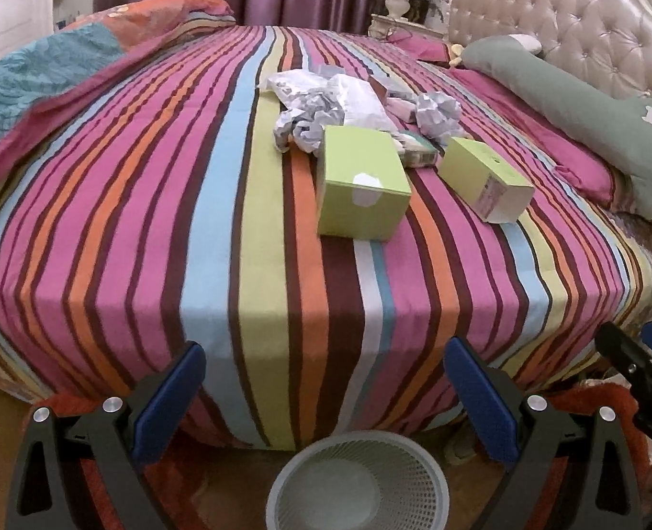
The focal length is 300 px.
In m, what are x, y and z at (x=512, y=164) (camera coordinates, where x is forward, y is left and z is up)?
(0.362, -0.280, 0.150)

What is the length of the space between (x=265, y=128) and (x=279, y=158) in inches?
2.65

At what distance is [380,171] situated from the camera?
0.184 meters

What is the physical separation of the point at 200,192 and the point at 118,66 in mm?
484

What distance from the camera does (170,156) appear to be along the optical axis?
0.245 meters

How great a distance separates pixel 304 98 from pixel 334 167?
11.3cm

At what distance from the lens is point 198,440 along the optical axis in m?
0.306

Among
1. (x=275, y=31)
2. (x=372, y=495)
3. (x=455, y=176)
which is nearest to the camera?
(x=455, y=176)

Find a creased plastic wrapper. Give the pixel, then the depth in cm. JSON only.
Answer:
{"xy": [363, 99], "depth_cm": 29.2}

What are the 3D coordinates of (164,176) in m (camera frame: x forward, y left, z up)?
(0.225, 0.142, 0.078)

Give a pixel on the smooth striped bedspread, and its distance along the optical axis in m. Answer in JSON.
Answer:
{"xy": [157, 240], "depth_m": 0.187}

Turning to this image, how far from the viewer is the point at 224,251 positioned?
7.52 inches

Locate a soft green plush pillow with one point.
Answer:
(578,106)

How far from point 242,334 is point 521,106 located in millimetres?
767

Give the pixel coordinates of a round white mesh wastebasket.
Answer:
(434, 494)

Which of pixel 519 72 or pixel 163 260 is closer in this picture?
pixel 163 260

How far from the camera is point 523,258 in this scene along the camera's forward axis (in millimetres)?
234

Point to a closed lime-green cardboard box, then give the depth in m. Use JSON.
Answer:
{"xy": [363, 183], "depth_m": 0.173}

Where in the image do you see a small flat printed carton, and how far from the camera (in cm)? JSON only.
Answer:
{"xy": [415, 152], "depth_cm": 26.9}

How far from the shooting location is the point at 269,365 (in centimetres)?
19.1

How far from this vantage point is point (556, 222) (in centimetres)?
28.5

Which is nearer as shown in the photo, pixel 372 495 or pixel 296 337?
pixel 296 337

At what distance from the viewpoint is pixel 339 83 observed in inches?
11.60
